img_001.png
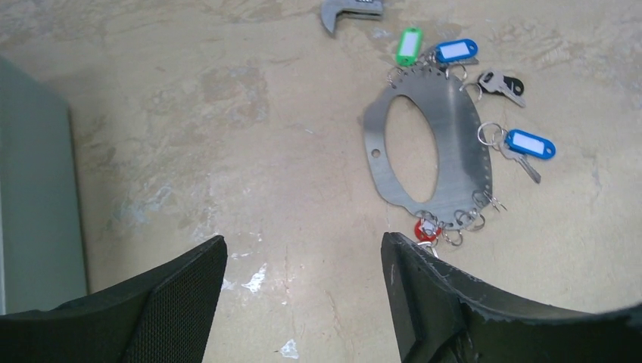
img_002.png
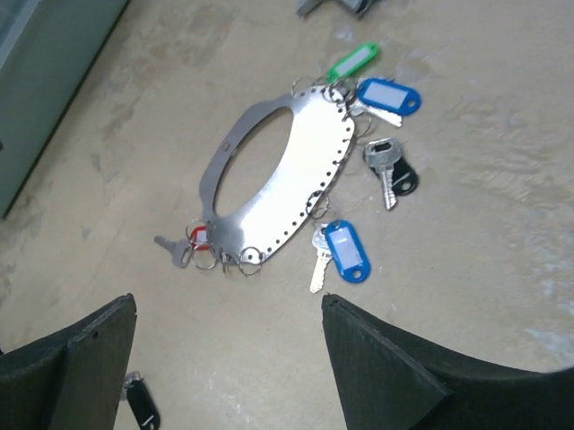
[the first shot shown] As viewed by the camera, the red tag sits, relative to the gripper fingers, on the right.
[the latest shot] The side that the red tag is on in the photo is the left.
